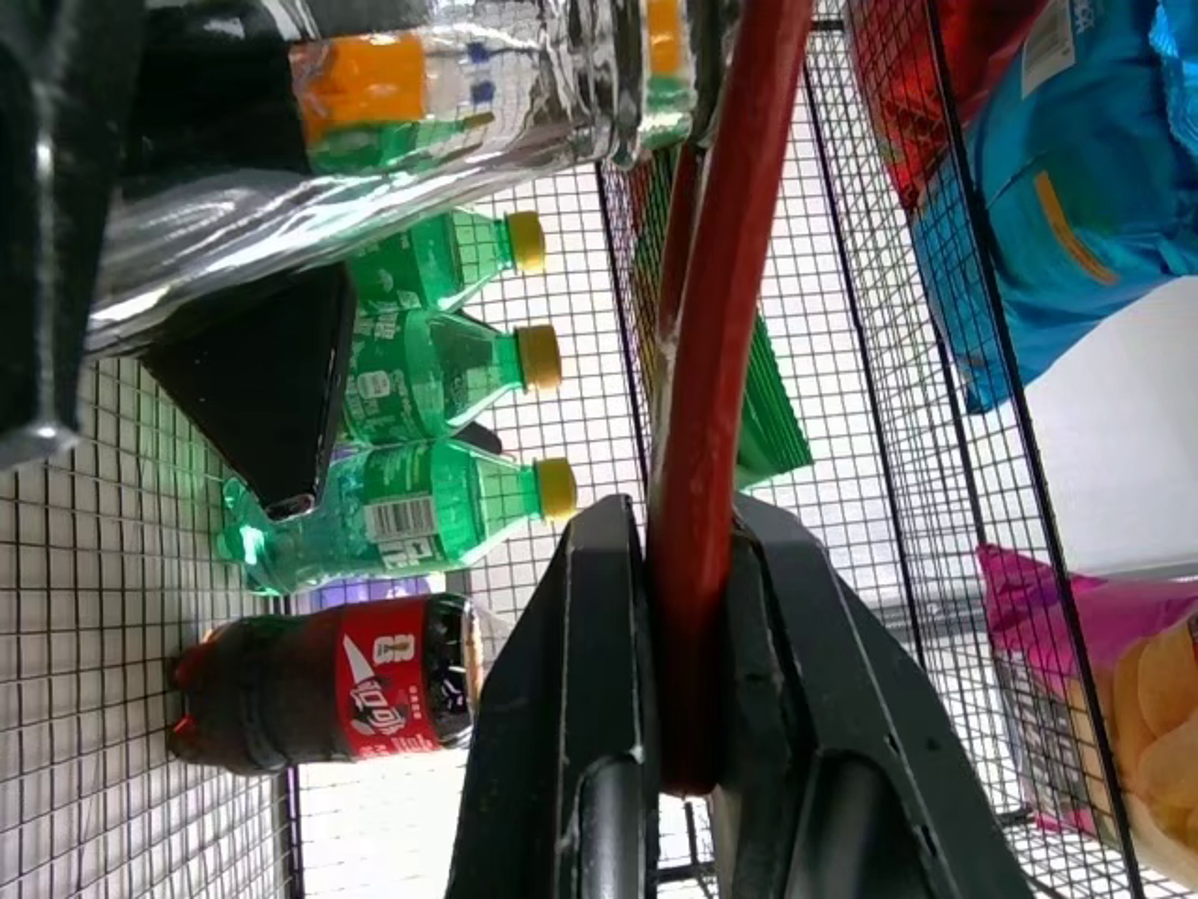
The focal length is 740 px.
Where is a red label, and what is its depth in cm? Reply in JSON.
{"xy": [384, 710], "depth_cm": 26.4}
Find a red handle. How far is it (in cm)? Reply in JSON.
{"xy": [704, 379], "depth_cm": 6.8}
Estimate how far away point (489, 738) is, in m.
0.062
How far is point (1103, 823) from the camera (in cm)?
27.7
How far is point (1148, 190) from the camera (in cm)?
23.4
